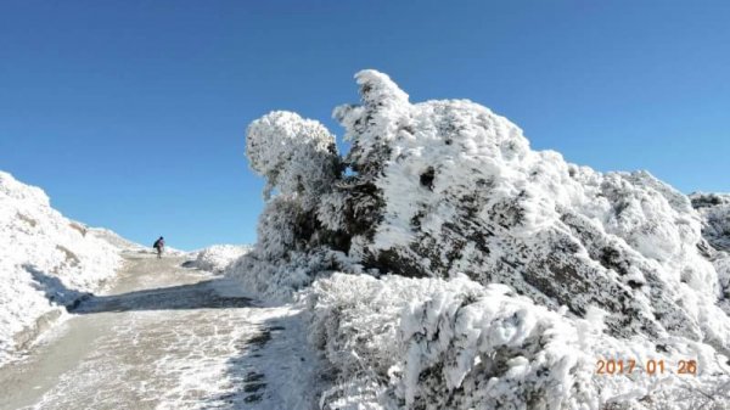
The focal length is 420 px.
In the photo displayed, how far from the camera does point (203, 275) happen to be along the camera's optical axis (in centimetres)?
2670

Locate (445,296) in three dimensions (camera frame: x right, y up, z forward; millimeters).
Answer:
(1032, -1164, 5391)

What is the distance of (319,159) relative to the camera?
800 inches

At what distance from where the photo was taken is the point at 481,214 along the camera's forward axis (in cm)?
1448

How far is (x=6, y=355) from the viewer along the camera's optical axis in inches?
440

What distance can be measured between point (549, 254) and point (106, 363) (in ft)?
42.6

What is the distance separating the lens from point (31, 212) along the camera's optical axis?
2427cm

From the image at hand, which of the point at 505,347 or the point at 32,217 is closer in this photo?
the point at 505,347

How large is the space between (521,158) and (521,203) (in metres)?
2.62

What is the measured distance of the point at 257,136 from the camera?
22.1 meters

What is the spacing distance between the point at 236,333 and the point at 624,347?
10326 millimetres

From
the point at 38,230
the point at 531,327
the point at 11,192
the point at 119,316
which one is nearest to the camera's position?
the point at 531,327

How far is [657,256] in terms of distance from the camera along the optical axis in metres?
14.4

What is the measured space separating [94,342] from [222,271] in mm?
15142

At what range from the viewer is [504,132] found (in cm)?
1641

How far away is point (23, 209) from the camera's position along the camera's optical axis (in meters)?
23.5

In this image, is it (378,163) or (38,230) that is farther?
(38,230)

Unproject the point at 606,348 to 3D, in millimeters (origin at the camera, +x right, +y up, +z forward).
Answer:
(3416, -2031, 5977)

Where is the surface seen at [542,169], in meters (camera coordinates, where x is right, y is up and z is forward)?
(6.37, 1.27, 15.20)

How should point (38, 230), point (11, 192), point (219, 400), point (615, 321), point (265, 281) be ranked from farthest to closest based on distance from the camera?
point (11, 192) > point (38, 230) > point (265, 281) > point (615, 321) > point (219, 400)

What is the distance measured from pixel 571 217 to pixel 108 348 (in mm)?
14995

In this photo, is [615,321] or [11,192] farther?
[11,192]

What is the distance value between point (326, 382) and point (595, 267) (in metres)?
9.06
